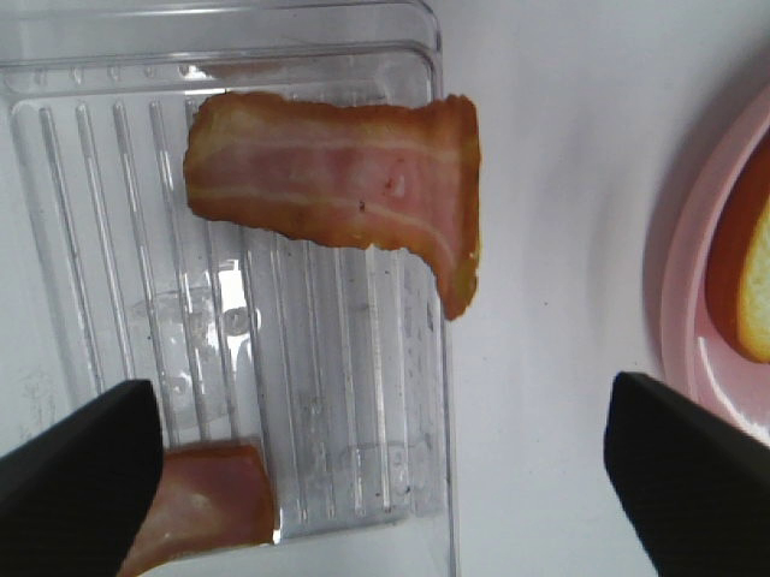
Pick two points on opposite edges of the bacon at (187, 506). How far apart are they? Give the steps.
Actual size ≈ 4.1 cm
Edges: (174, 450), (199, 551)
Apparent size = sqrt((199 - 174)^2 + (551 - 450)^2) = 104 px
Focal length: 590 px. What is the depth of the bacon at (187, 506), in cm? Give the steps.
Depth = focal length * actual size / apparent size = 590 * 4.1 / 104 = 23.3 cm
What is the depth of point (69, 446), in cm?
8.9
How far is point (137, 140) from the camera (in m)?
0.195
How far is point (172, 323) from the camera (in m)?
0.210
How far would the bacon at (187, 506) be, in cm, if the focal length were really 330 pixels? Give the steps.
Depth = focal length * actual size / apparent size = 330 * 4.1 / 104 = 13.0 cm
